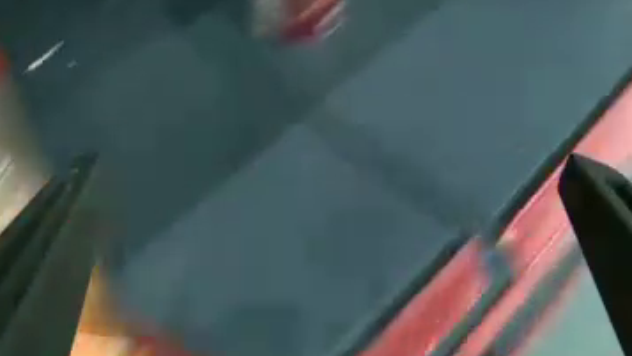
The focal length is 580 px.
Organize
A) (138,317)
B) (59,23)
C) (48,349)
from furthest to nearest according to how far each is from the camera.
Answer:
1. (59,23)
2. (138,317)
3. (48,349)

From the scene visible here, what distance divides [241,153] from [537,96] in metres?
0.203

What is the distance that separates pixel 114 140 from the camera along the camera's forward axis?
40.5 cm

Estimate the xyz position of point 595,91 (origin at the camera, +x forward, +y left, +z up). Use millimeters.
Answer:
(403, -188, 58)

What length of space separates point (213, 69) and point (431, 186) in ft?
0.614

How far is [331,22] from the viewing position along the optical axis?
0.447 meters

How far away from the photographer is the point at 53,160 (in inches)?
15.64

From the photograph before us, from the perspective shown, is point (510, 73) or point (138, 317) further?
point (510, 73)

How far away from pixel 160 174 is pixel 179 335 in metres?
0.115

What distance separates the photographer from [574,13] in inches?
17.77

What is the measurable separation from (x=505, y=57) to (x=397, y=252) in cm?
17.9

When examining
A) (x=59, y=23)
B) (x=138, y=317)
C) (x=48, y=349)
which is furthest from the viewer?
(x=59, y=23)

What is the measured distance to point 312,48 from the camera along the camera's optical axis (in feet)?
1.466

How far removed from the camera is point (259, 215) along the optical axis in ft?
1.189

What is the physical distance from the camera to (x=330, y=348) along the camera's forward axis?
1.020 ft

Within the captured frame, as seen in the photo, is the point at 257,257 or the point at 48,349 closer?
the point at 48,349

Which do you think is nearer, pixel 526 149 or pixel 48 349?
pixel 48 349

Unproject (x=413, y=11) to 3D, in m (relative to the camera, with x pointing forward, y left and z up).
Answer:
(0.465, -0.075, 0.129)

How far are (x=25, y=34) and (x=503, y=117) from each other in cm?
32.1

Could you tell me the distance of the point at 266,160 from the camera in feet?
1.272

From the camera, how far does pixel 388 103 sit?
409mm

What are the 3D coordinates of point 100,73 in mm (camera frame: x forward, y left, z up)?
(440, 163, 78)

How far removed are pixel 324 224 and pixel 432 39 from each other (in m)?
0.177
